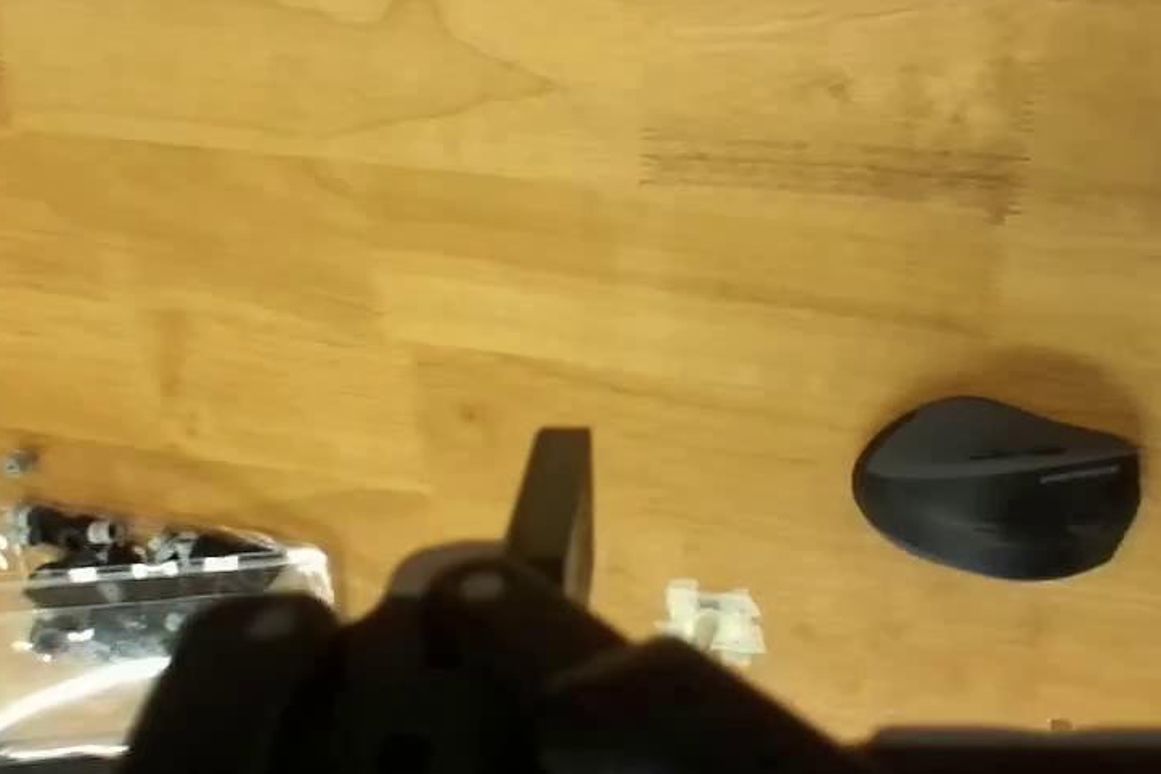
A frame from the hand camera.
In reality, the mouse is 0.064 m wide.
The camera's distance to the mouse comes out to 0.421 m.
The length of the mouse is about 0.102 m.
